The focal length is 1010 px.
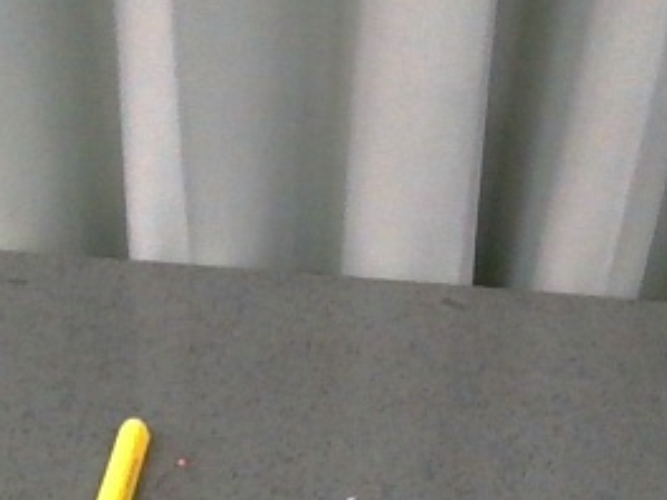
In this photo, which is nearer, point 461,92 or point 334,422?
point 334,422

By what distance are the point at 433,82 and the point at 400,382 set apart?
0.605 ft

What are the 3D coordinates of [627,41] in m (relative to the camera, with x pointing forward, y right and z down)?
(0.595, 0.168, -0.119)

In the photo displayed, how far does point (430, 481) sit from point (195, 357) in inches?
6.61

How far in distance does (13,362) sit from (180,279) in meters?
0.142

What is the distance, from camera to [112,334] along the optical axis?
2.002 feet

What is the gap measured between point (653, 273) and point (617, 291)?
0.131 feet

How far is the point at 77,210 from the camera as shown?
71.0cm

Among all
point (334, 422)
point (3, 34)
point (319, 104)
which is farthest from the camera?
point (319, 104)

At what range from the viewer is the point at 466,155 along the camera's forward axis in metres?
0.650

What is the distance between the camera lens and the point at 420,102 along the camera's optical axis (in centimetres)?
63.1

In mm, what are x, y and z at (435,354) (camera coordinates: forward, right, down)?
(609, 61, 64)

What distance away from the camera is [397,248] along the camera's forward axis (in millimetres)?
686

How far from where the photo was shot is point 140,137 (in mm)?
653

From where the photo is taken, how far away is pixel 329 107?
2.185 ft

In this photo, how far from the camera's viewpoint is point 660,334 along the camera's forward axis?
0.648 metres

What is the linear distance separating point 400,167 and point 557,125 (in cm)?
10.1

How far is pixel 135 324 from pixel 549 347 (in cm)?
25.8

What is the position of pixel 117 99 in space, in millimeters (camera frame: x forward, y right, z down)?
(670, -142, -98)

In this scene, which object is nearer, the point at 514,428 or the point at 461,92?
the point at 514,428

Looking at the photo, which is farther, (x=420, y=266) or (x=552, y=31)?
(x=420, y=266)

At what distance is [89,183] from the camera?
704mm

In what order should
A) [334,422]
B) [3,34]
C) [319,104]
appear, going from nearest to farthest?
[334,422], [3,34], [319,104]
